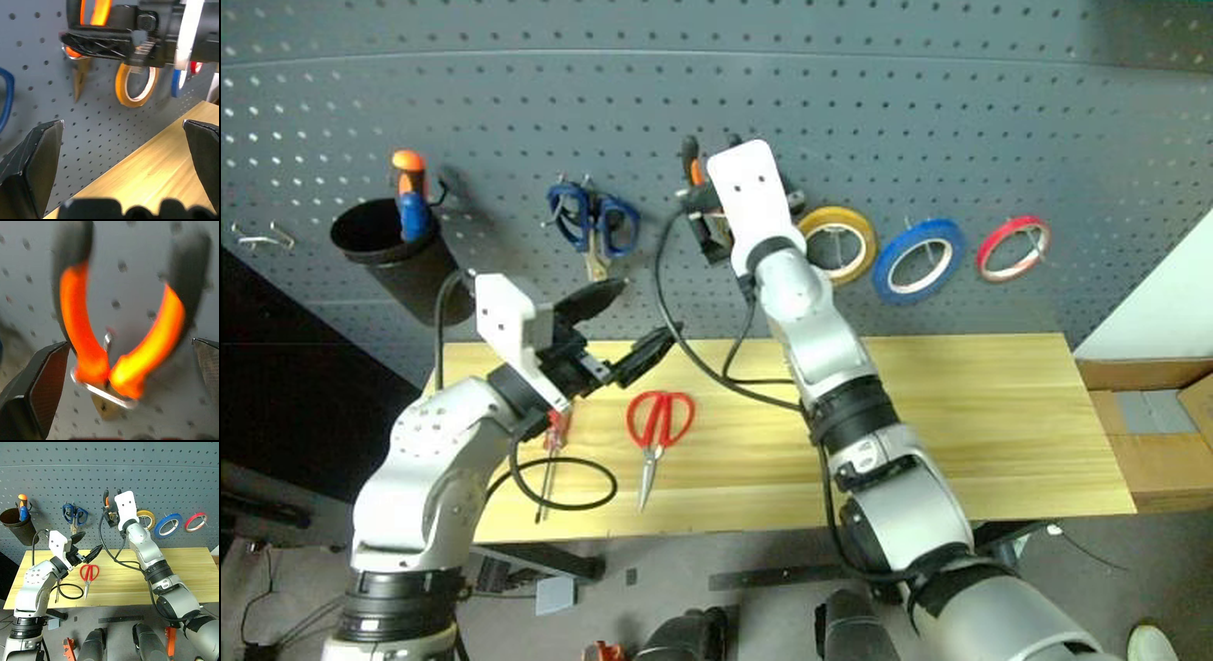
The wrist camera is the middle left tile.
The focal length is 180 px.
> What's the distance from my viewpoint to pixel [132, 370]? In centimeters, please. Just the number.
8.0
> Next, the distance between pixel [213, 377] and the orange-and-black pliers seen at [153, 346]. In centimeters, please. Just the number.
3.4
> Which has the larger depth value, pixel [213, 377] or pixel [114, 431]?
pixel [114, 431]
